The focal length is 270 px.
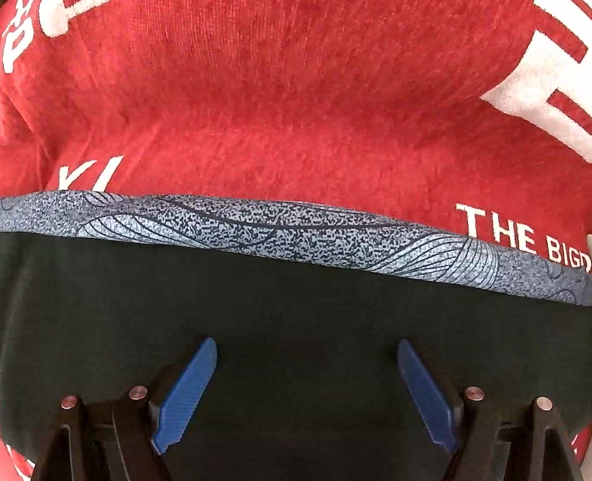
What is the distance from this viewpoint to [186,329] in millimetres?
120

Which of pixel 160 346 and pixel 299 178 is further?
pixel 299 178

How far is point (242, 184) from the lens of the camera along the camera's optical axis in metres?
0.155

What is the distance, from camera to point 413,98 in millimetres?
131

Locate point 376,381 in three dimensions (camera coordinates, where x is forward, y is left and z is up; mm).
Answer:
(111, -38, -67)

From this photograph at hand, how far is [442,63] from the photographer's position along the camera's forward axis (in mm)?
103

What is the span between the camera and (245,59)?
11.7cm

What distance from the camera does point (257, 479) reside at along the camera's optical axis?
0.090m

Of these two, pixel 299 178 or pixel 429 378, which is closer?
pixel 429 378

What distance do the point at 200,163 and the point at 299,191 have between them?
2.62 inches

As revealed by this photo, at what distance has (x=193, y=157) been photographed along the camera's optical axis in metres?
0.161

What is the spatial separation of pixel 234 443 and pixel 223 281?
0.080 meters

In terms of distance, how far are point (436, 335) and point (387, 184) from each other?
9.5cm

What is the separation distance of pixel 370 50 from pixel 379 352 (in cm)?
15.1

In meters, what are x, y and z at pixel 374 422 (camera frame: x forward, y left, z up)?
(0.102, -0.037, -0.086)

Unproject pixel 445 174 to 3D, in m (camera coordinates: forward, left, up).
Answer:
(0.168, -0.107, 0.050)

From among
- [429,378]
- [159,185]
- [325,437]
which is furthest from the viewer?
[159,185]

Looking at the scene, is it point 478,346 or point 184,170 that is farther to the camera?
point 184,170

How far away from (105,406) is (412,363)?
0.381 feet

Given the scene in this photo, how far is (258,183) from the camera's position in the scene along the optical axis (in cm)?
15.6

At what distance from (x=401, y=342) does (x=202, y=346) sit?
0.288 feet

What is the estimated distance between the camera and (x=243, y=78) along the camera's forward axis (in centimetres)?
13.0

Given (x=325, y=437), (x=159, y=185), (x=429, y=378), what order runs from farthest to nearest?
(x=159, y=185) > (x=325, y=437) > (x=429, y=378)
